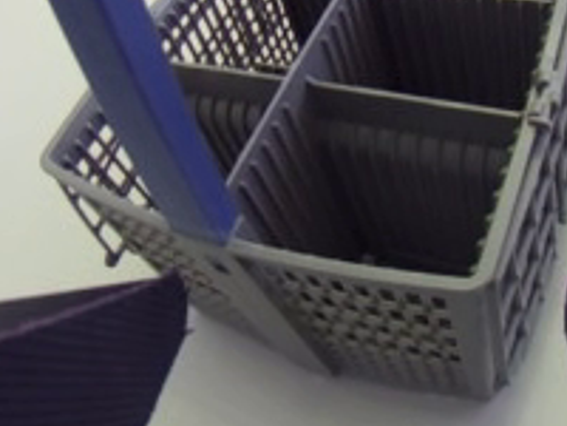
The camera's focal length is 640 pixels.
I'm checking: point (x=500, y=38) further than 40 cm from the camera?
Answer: nope
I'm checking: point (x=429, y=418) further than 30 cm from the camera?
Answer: nope
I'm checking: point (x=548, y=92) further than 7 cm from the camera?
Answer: yep
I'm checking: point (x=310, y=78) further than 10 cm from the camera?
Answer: yep
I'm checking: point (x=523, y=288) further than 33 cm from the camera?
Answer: nope
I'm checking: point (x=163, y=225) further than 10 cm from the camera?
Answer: yep
